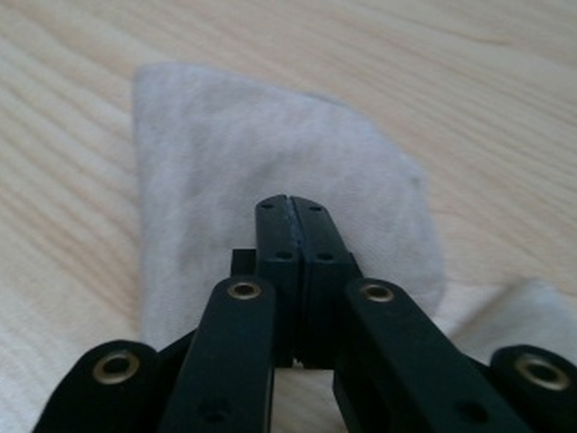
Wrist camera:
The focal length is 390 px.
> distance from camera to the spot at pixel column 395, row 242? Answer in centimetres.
~10.6 centimetres.
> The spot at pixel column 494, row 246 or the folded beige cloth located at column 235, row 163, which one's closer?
The folded beige cloth located at column 235, row 163.
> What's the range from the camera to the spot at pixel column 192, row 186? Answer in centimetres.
~10.0 centimetres.
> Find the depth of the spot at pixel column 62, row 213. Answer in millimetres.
~114 millimetres.
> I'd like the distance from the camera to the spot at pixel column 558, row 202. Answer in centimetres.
~14.4 centimetres.
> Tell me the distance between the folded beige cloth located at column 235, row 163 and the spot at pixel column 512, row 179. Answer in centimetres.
~10.2 centimetres.
